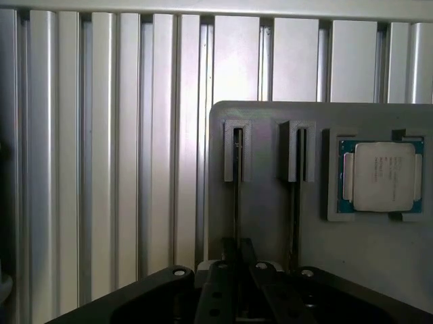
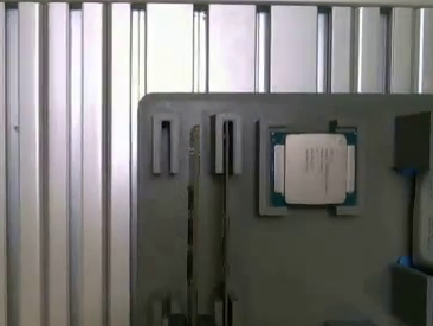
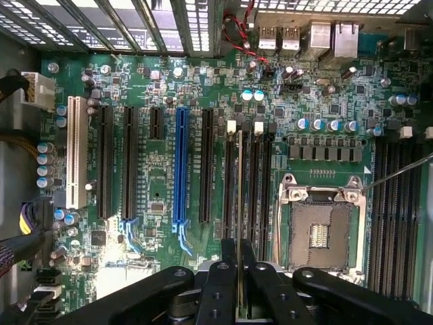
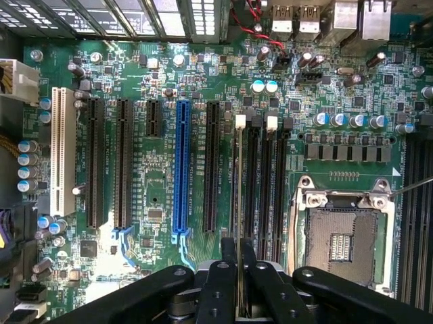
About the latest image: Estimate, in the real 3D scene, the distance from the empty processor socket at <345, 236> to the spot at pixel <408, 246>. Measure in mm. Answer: Going straight from the empty processor socket at <345, 236> to the spot at pixel <408, 246> covers 48 millimetres.
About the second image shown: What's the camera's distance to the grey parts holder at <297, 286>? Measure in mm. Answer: The grey parts holder at <297, 286> lies at roughly 300 millimetres from the camera.
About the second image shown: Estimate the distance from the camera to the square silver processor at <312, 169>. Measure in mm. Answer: The camera is separated from the square silver processor at <312, 169> by 288 millimetres.
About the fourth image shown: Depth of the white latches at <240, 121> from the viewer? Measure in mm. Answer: The estimated depth of the white latches at <240, 121> from the camera is 172 millimetres.
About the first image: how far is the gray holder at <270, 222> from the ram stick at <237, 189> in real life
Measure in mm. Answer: The ram stick at <237, 189> and the gray holder at <270, 222> are 33 millimetres apart.
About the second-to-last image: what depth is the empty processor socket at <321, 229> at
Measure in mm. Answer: The empty processor socket at <321, 229> sits 219 millimetres from the camera.
